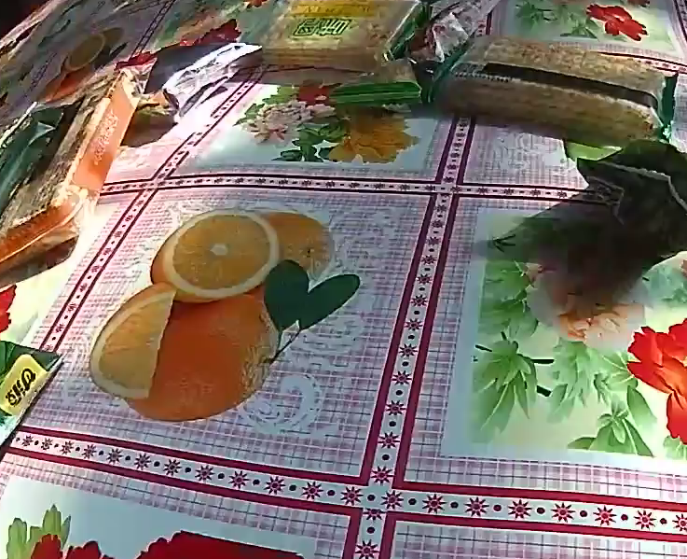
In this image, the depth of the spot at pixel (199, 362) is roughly 6 inches.
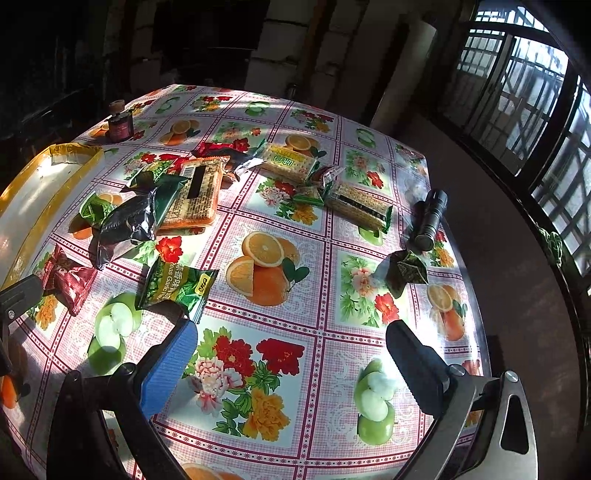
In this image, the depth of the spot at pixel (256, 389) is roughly 6 inches.
